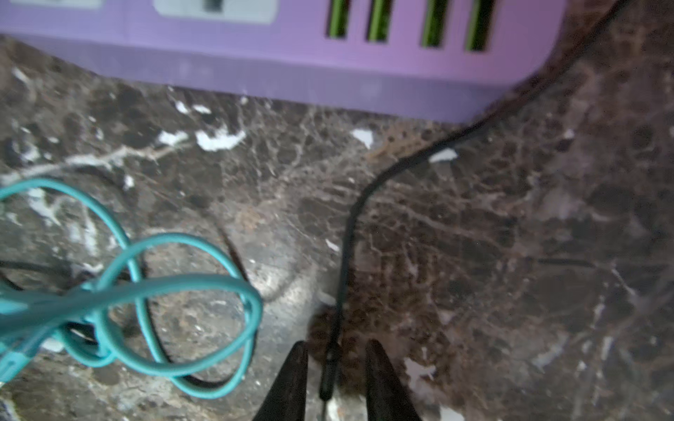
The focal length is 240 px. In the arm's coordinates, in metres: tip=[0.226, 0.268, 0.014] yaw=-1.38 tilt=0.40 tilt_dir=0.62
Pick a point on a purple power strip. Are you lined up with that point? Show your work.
Purple power strip: pixel (279, 60)
Where the gripper would land: (336, 346)
Error right in the image ≈ -0.010 m
Error up in the image ≈ 0.090 m
Image right, in the arm's axes = (cos(yaw), sin(yaw)) = (cos(-1.38), sin(-1.38)) = (0.190, -0.982)
Image up, in the arm's axes = (-sin(yaw), cos(yaw)) = (0.982, 0.190)
Move = error right × image right + error up × image up = -0.010 × (0.190, -0.982) + 0.090 × (0.982, 0.190) = (0.086, 0.027) m
Goal = tip + move = (0.226, 0.268) + (0.086, 0.027) = (0.312, 0.295) m
Length of the move = √(0.086² + 0.027²) = 0.090 m
Lined up (within 0.02 m)? 0.090 ≥ 0.02, so no
